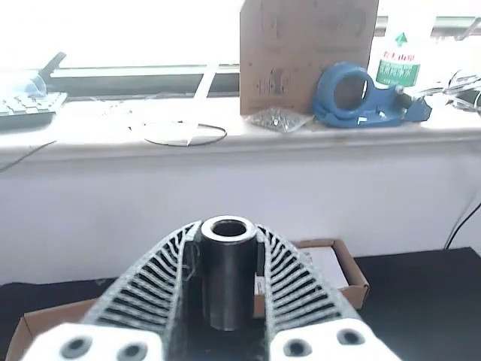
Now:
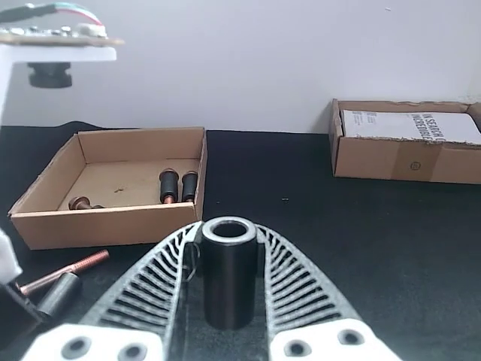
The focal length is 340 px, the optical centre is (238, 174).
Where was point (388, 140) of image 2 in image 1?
hidden
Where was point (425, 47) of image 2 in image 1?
[299, 207]
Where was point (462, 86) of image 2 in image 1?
[329, 227]
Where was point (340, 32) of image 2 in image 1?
[239, 203]
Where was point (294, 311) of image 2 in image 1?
on the gripper
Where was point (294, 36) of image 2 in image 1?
[206, 207]
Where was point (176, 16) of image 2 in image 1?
[111, 201]
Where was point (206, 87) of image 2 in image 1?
[140, 244]
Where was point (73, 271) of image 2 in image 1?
out of view
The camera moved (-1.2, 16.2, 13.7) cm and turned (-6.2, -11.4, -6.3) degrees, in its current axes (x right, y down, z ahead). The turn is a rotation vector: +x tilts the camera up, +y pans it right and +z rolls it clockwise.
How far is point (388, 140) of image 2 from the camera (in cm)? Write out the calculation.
Same point in image 1: hidden, so can't triangulate
Depth ~ 36.2 cm
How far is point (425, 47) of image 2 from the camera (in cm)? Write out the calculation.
Same point in image 1: (299, 207)
Lens distortion: small
Without the rotation = (299, 207) rotated by (6.2, 11.4, 6.3) degrees = (369, 182)
Disparity in y = 182 - 47 = 135 px
Pixels from centre = 182 - 174 = 8 px
Depth = (focal length * move down - pixels from centre * move ahead) / disparity = (340 * 16.2 - 8 * 13.7) / 135 = (5508 - 109.6) / 135 = 5398.4 / 135 = 40.0 cm
